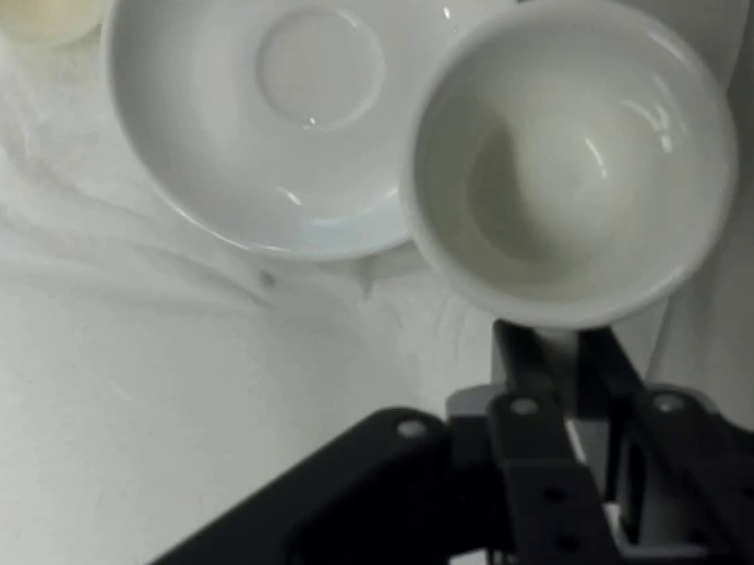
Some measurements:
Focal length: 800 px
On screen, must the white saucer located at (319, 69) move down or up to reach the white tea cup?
Down
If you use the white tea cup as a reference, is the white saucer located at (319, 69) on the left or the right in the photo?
Left
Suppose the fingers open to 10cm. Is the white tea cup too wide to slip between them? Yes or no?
No
